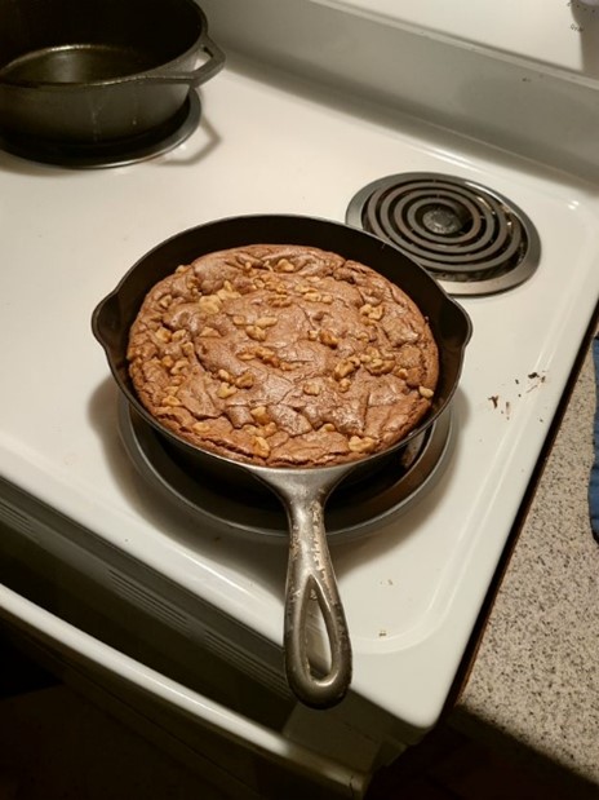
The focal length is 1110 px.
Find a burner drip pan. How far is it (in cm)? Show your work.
Location: (266, 507)
Endpoints: (140, 473), (421, 489)
Apparent size = √((421 − 140)² + (489 − 473)²) = 281 px
Physical size ≈ 19.6 cm
Depth = focal length × physical size / apparent size = 1110 × 19.6 / 281 = 77.4 cm
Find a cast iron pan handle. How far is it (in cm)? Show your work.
Location: (313, 586)
Endpoints: (302, 472), (323, 707)
Apparent size = √((323 − 302)² + (707 − 472)²) = 236 px
Physical size ≈ 14.2 cm
Depth = focal length × physical size / apparent size = 1110 × 14.2 / 236 = 66.8 cm
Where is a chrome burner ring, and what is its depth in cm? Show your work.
Location: (452, 229)
Endpoints: (359, 193), (537, 263)
Apparent size = √((537 − 359)² + (263 − 193)²) = 191 px
Physical size ≈ 17.0 cm
Depth = focal length × physical size / apparent size = 1110 × 17.0 / 191 = 98.8 cm
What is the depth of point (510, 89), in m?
1.04
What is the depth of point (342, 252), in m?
0.89
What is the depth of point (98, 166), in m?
1.02
